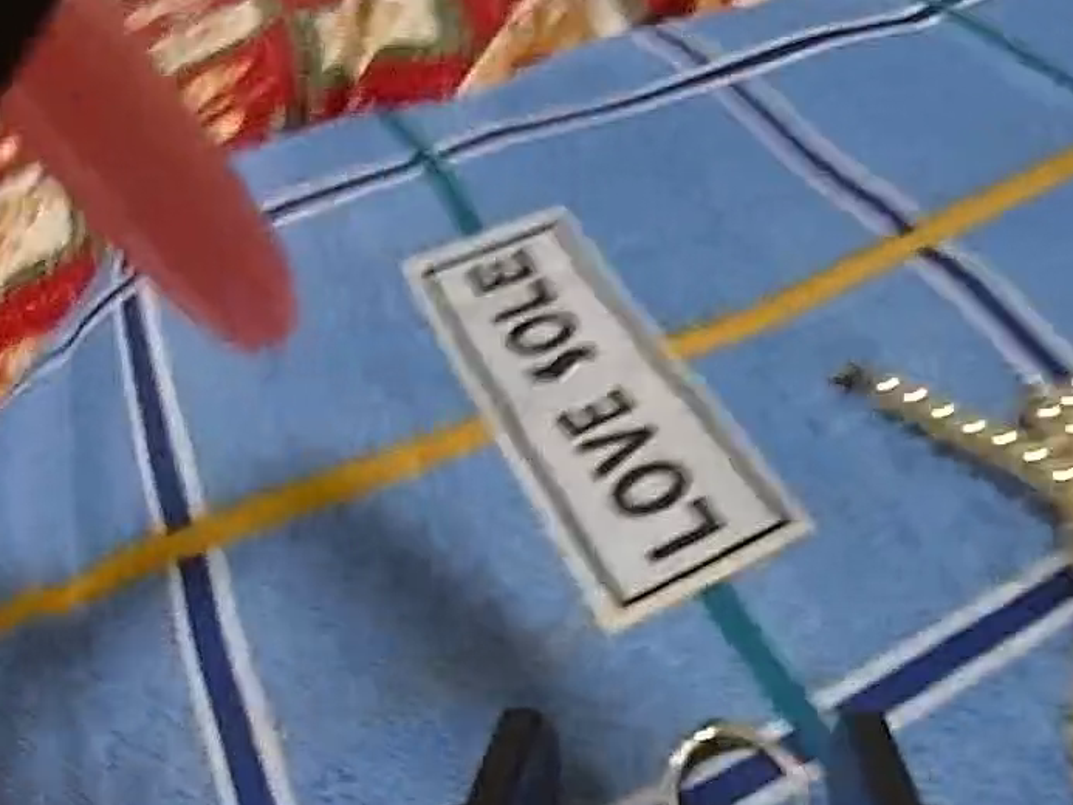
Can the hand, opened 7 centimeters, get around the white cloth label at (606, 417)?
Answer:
Yes
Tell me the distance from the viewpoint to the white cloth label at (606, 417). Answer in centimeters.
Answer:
17 centimeters
